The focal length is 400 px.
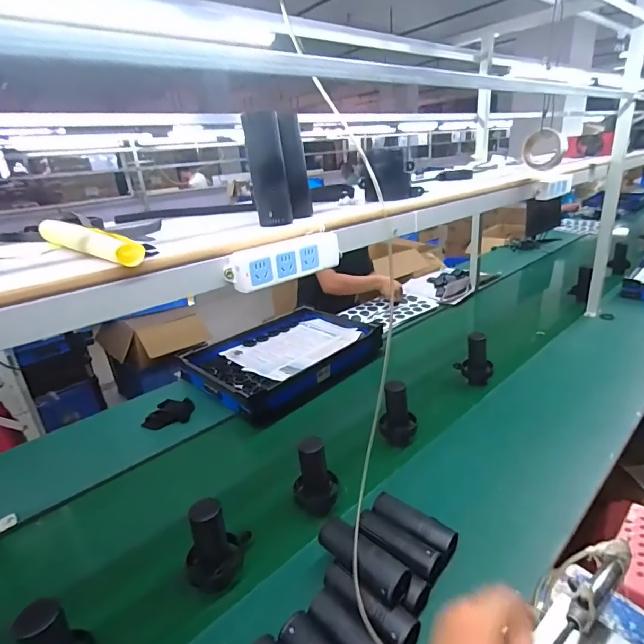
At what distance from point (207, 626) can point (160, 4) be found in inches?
66.75

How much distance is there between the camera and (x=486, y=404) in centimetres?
110.5

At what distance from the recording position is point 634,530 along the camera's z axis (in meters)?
1.03

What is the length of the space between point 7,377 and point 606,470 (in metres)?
2.02

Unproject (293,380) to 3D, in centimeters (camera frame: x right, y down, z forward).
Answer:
(-8.5, 18.3, 126.9)

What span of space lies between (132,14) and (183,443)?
1321mm

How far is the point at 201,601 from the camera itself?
2.368 feet

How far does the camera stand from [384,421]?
3.491 ft

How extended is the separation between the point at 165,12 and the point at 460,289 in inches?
64.37

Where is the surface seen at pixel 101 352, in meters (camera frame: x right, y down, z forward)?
(-1.380, 0.191, 2.597)

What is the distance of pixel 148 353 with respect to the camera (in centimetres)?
248.2

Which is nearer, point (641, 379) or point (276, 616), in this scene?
point (276, 616)

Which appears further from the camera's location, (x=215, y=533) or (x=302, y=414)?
(x=302, y=414)

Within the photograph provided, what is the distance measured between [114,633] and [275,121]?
0.94m

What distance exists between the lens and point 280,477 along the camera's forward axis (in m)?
1.02

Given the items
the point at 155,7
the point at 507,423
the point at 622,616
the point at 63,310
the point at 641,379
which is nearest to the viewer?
the point at 63,310

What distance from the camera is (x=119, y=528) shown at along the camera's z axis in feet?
3.54

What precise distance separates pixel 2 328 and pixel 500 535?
927 mm

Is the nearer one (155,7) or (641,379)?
(641,379)

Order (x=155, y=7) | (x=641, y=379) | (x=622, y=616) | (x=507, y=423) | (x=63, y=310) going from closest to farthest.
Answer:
(x=63, y=310) → (x=622, y=616) → (x=507, y=423) → (x=641, y=379) → (x=155, y=7)

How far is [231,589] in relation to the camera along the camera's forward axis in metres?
0.75

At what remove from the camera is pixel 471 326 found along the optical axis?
207.1 centimetres

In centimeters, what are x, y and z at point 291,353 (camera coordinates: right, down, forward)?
(-11.0, 11.9, 152.5)
